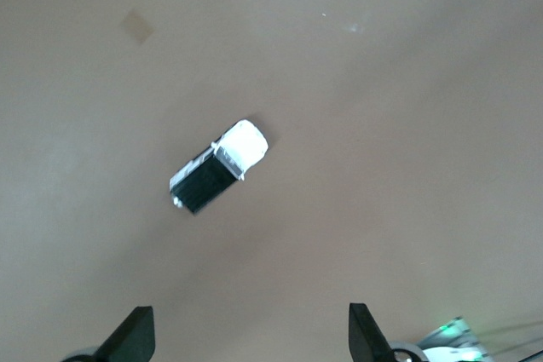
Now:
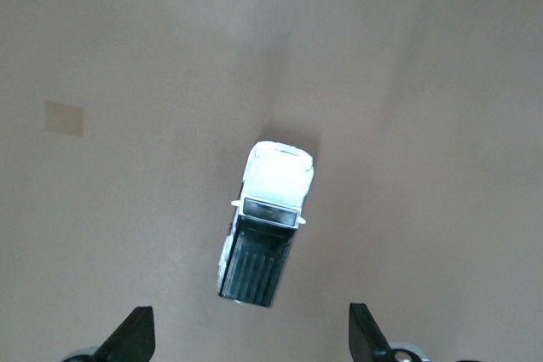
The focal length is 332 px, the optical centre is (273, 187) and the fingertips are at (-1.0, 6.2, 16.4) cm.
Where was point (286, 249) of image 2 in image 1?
[226, 187]
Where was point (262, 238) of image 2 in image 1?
[218, 173]
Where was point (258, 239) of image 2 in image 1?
[215, 172]
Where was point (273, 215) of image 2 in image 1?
[231, 164]
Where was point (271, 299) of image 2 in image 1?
[199, 210]
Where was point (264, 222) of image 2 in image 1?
[224, 165]
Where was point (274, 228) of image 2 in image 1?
[226, 171]
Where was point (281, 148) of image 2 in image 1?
[256, 131]
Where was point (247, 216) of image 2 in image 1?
[216, 156]
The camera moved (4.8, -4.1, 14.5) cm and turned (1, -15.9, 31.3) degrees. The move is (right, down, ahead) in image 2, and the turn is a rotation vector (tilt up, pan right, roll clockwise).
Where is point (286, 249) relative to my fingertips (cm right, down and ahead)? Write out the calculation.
In image 1: (226, 187)
Lens distortion: small
Corrected for the turn = (226, 187) rotated by (-1, 15.9, -31.3) degrees = (323, 192)
Parallax in y = 192 - 249 = -57 px
Pixels from centre = 192 - 187 = 5 px
Depth = (focal length * move down - pixels from centre * move ahead) / parallax = (332 * (-4.1) - 5 * 14.5) / (-57) = (-1361.2 - 72.5) / (-57) = -1433.7 / (-57) = 25.2 cm
Right of the camera = (x - centre x) * depth / focal length = (286 - 273) * 25.2 / 332 = 1.0 cm
Down from the camera = (y - centre y) * depth / focal length = (249 - 187) * 25.2 / 332 = 4.7 cm
Offset = (right, down, depth) - fingertips = (1.0, 4.7, 25.2) - (-1.0, 6.2, 16.4) = (2.0, -1.5, 8.8) cm
If I closed now, would that point be between the fingertips? no
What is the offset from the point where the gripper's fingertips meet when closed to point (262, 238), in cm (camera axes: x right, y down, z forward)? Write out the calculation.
In image 1: (218, 173)
Lens distortion: small
Corrected for the turn = (218, 173) rotated by (-1, 15.9, -31.3) degrees = (309, 184)
Parallax in y = 184 - 238 = -54 px
Pixels from centre = 184 - 187 = -3 px
Depth = (focal length * move down - pixels from centre * move ahead) / parallax = (332 * (-4.1) - (-3) * 14.5) / (-54) = (-1361.2 - (-43.5)) / (-54) = -1317.7 / (-54) = 24.4 cm
Right of the camera = (x - centre x) * depth / focal length = (262 - 273) * 24.4 / 332 = -0.8 cm
Down from the camera = (y - centre y) * depth / focal length = (238 - 187) * 24.4 / 332 = 3.7 cm
Offset = (right, down, depth) - fingertips = (-0.8, 3.7, 24.4) - (-1.0, 6.2, 16.4) = (0.2, -2.5, 8.0) cm
If I closed now, would that point be between the fingertips? no
